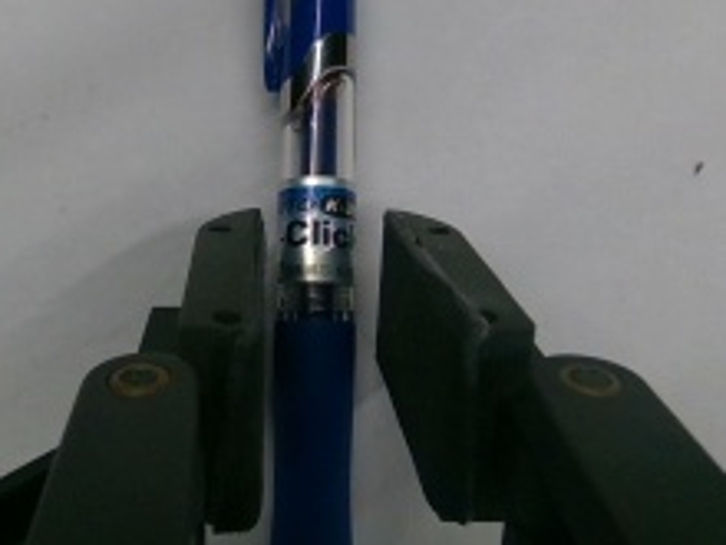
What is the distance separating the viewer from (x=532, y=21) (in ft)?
0.413

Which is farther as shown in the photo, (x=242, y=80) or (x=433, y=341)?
(x=242, y=80)

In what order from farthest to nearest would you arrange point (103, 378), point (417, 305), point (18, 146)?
point (18, 146)
point (417, 305)
point (103, 378)

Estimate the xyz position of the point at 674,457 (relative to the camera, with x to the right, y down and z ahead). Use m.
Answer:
(0.026, 0.016, 0.064)

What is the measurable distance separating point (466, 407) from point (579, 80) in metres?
0.072

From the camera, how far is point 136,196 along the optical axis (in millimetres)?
114

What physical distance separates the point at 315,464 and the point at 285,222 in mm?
33

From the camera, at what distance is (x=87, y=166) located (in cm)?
11.4

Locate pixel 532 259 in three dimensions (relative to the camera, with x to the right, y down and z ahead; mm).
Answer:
(27, -2, 121)

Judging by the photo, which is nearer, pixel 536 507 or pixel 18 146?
pixel 536 507

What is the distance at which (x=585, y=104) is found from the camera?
125mm

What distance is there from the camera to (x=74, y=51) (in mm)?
115

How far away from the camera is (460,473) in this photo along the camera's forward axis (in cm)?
7.9

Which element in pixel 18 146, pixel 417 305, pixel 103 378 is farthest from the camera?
pixel 18 146

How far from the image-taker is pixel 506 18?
12.5 cm

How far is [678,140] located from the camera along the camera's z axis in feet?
0.415

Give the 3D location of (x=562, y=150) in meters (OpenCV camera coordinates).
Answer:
(0.033, -0.020, 0.124)

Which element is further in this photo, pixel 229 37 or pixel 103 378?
pixel 229 37

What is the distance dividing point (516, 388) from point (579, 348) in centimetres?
4.8

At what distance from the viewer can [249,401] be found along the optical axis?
7.7 centimetres

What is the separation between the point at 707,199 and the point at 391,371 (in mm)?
66

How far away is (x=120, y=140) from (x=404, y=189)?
0.048m

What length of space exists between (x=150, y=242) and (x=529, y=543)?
0.237ft
